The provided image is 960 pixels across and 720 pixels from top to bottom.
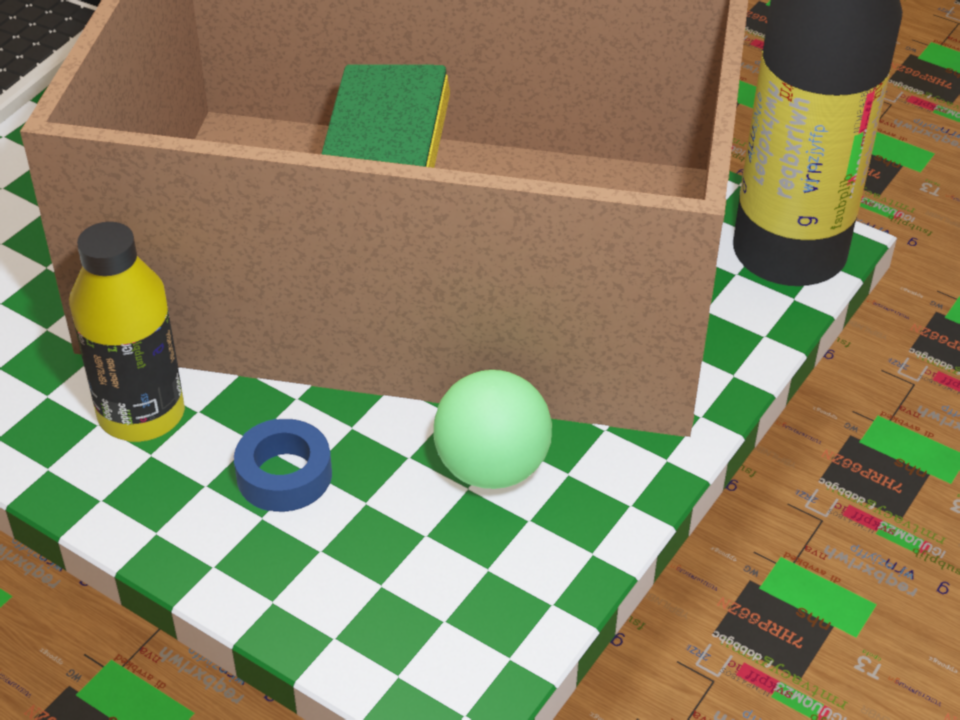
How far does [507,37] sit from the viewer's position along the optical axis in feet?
3.521

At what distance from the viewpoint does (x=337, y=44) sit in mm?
1102

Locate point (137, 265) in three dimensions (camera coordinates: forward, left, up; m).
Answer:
(0.879, 0.187, 0.051)

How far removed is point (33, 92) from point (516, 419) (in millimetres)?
509

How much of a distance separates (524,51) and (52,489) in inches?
16.65

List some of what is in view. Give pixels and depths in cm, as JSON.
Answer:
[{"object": "bottle", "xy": [125, 337], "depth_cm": 88.4}]

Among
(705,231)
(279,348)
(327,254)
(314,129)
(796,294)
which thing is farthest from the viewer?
(314,129)

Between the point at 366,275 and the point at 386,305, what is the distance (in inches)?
0.94

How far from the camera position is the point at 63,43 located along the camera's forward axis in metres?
1.201

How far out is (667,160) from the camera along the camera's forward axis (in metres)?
1.121

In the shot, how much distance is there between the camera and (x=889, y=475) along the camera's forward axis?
6.148 feet

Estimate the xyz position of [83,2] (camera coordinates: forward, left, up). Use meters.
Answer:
(1.254, 0.308, 0.278)

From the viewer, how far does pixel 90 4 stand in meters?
1.253

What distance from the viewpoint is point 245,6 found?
3.586 feet

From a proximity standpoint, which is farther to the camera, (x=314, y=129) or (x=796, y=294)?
(x=314, y=129)

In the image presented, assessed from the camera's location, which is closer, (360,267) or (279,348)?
(360,267)

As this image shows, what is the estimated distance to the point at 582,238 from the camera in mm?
856

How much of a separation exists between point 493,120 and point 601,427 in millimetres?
275
